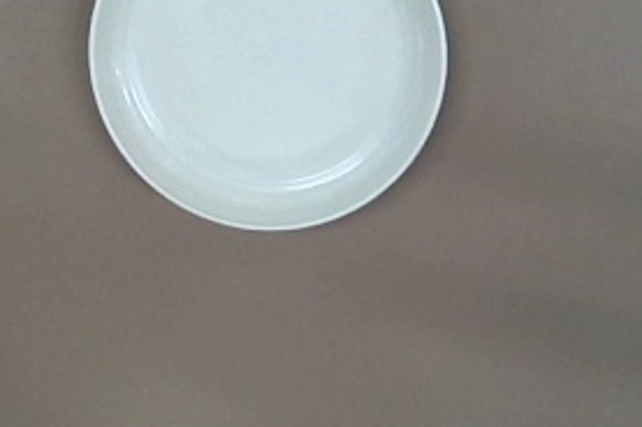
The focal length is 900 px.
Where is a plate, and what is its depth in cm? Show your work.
Location: (267, 31)
Edges: (89, 53), (446, 53)
Span in pixels = 446 - 89 = 357 px
Real span ≈ 19.8 cm
Depth = focal length · real span / span in pixels = 900 · 19.8 / 357 = 49.9 cm
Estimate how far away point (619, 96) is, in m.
0.514
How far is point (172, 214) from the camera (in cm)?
55.7
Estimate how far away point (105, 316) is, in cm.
58.3
